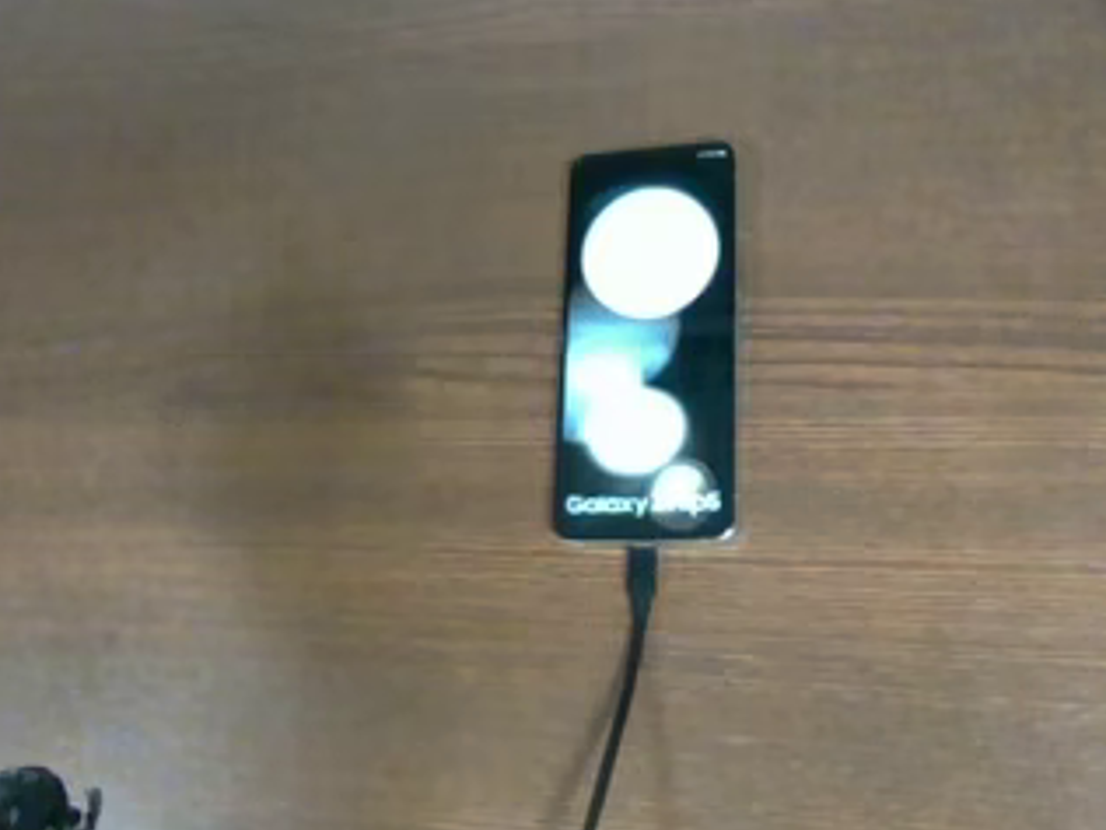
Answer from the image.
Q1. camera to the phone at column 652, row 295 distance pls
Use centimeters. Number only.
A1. 46.0

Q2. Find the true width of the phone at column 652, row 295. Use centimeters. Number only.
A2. 7.0

